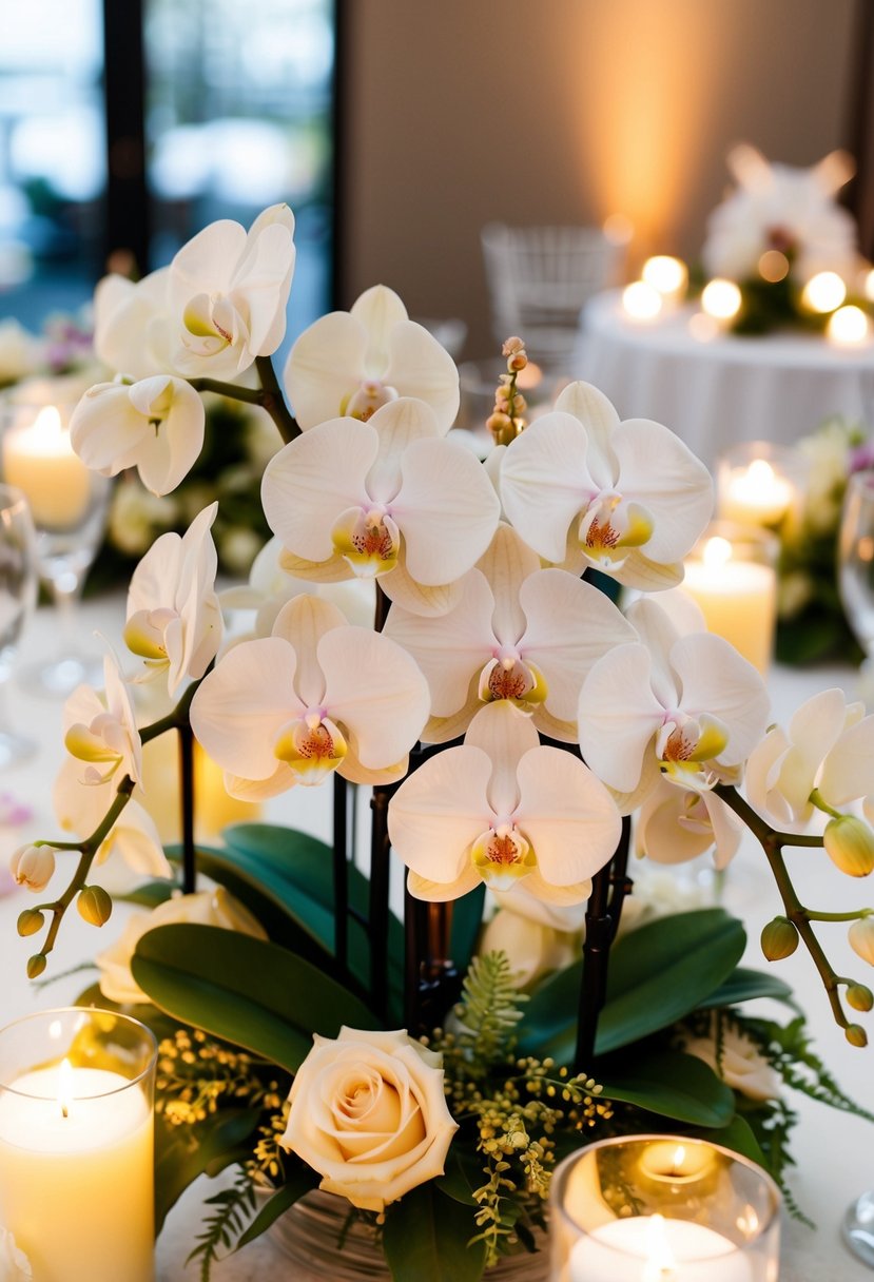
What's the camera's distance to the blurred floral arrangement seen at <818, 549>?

193.7 cm

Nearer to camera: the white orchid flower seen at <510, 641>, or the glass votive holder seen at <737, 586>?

The white orchid flower

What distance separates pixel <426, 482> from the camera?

90.7 cm

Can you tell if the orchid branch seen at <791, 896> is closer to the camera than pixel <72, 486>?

Yes

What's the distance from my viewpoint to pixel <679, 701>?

91.7 cm

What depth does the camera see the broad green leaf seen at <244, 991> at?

102.5 cm

